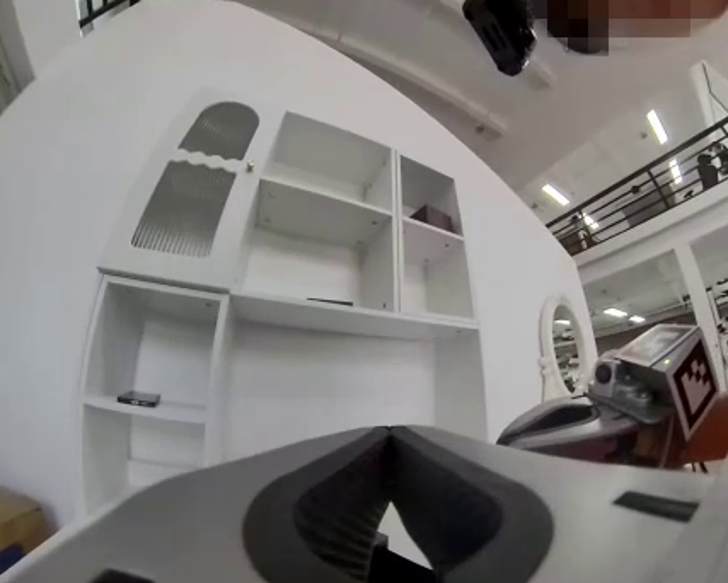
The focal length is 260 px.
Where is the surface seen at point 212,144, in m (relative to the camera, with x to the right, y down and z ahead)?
(-0.388, -0.384, 0.563)

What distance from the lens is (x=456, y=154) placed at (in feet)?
4.906

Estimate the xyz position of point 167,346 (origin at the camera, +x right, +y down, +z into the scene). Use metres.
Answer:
(-0.507, 0.137, 0.562)

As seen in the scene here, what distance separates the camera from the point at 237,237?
50.6cm

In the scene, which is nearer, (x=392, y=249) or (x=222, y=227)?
(x=222, y=227)

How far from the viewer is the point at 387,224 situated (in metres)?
0.736

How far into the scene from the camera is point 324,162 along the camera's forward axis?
0.847 meters

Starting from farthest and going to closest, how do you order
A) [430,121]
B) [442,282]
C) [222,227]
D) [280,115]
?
[430,121], [442,282], [280,115], [222,227]

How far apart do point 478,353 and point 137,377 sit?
0.927m

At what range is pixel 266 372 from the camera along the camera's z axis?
0.647 metres

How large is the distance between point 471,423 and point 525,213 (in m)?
1.587

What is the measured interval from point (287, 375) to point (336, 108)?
4.218 ft

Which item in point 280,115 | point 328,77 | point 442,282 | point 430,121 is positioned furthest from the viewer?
point 430,121

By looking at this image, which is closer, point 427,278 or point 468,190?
point 427,278

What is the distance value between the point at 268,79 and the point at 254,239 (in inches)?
39.24

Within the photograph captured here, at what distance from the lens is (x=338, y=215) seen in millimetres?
711

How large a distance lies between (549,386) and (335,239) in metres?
1.218

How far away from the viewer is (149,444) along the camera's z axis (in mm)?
461

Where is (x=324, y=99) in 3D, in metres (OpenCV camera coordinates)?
(-0.204, -1.002, 1.173)

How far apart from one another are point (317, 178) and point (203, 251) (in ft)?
1.838

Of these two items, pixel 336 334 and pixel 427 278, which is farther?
pixel 427 278

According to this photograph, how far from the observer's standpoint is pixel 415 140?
1.345m

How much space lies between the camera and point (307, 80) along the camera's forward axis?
3.908 ft
